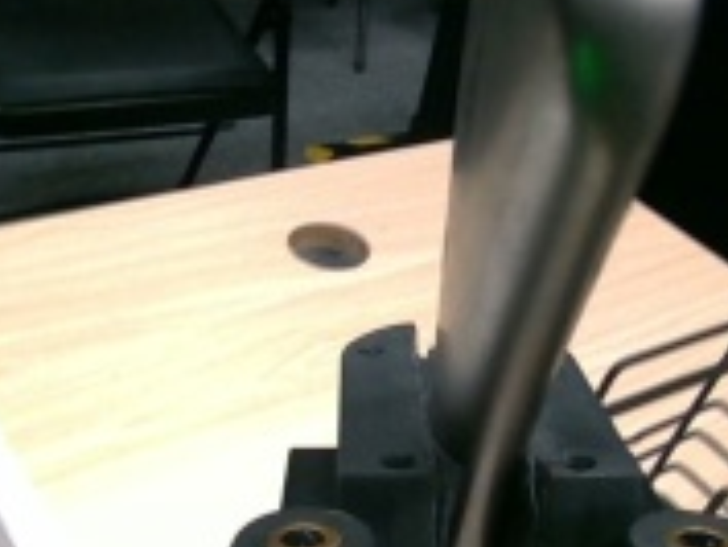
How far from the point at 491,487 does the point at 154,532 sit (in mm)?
299

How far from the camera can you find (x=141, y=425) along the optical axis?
0.398m

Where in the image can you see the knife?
[557, 117]

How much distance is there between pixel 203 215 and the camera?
0.544 metres

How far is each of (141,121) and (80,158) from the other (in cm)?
62.6

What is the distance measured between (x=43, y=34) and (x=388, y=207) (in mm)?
777

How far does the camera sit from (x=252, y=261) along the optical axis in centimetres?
51.5

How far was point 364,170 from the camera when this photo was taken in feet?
2.045

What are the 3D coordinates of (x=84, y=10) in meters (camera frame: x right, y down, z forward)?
(-0.382, -0.357, 1.267)

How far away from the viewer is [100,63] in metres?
1.137

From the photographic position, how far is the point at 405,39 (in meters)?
2.472

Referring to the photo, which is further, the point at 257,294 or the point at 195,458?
the point at 257,294

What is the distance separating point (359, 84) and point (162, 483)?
6.248ft

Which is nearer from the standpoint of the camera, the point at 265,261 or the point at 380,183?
the point at 265,261

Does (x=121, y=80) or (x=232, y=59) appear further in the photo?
(x=232, y=59)

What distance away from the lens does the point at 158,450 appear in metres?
0.388

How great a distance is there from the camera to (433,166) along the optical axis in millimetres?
644

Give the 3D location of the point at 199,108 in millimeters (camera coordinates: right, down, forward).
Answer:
(-211, -209, 1177)
